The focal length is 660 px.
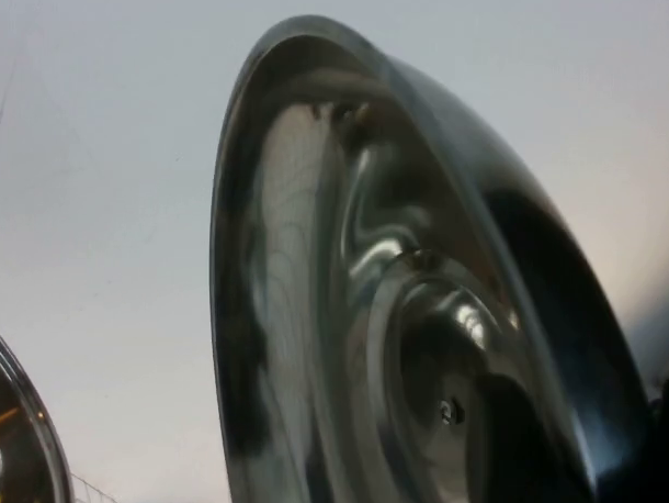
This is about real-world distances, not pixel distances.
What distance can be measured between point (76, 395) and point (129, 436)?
16.1cm

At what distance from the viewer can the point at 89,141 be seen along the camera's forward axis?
565 millimetres

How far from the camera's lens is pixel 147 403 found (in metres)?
0.913

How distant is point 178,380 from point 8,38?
1.793 feet

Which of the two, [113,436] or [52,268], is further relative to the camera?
[113,436]

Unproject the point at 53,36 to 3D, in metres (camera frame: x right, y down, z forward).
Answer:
(-0.201, -0.153, 0.477)

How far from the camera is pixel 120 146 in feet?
1.910

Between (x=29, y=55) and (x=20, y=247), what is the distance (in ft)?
0.689

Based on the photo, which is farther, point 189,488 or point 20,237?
point 189,488

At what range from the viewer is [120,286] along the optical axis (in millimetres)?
718

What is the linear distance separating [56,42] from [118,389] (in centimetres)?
50.4

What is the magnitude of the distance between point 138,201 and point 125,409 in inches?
14.95

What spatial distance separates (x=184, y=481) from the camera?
113.7 centimetres

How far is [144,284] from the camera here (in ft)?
2.406

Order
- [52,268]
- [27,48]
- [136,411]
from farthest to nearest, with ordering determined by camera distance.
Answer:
1. [136,411]
2. [52,268]
3. [27,48]

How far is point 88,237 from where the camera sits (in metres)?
0.648

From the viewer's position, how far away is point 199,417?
39.58 inches

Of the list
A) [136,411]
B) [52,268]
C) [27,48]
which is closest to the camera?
[27,48]

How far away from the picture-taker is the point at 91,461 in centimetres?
95.3

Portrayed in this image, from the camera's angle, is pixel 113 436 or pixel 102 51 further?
pixel 113 436

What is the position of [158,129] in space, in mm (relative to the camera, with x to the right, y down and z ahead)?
(-155, -108, 585)

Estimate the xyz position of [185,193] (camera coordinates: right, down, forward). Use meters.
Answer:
(-0.148, -0.057, 0.660)

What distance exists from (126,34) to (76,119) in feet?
0.283
